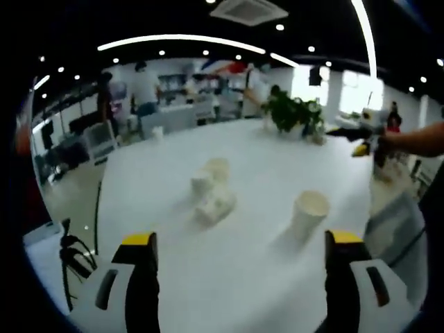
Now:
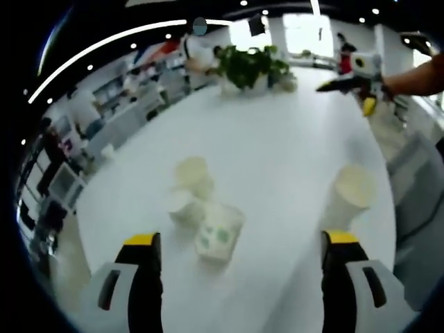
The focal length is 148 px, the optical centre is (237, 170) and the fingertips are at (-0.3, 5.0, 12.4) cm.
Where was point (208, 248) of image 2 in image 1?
[204, 206]
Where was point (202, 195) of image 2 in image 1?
[217, 179]
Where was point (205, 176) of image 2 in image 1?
[225, 171]
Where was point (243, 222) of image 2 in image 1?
[235, 209]
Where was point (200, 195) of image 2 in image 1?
[216, 178]
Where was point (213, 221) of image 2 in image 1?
[216, 192]
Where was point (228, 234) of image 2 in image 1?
[222, 204]
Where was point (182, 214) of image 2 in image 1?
[199, 182]
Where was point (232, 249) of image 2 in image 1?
[219, 219]
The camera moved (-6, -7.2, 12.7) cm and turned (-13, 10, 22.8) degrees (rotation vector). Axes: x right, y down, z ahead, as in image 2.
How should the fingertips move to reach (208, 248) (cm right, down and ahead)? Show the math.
In image 1: (204, 206)
Lens distortion: too large to triangulate
Estimated depth ≈ 18.9 cm
Right of the camera ≈ -4.1 cm
Down from the camera ≈ 11.2 cm
Offset = (right, down, depth) - fingertips = (-4.1, 11.2, 18.9) - (-0.3, 5.0, 12.4) = (-3.8, 6.2, 6.5) cm
Would the fingertips close on that exact spot? no
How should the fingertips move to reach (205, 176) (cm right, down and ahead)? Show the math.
In image 1: (225, 171)
Lens distortion: small
Corrected for the turn = (225, 171) rotated by (13, -10, -22.8) degrees = (193, 147)
Parallax in y = 147 - 176 = -29 px
Pixels from centre = 147 - 170 = -23 px
Depth = (focal length × move down - pixels from centre × move ahead) / parallax = (148 × (-7.2) - (-23) × 12.7) / (-29) = (-1065.6 - (-292.1)) / (-29) = -773.5 / (-29) = 26.7 cm
Right of the camera = (x - centre x) × depth / focal length = (205 - 237) × 26.7 / 148 = -5.8 cm
Down from the camera = (y - centre y) × depth / focal length = (176 - 170) × 26.7 / 148 = 1.1 cm
Offset = (right, down, depth) - fingertips = (-5.8, 1.1, 26.7) - (-0.3, 5.0, 12.4) = (-5.5, -3.9, 14.3) cm
Would the fingertips close on that exact spot? no
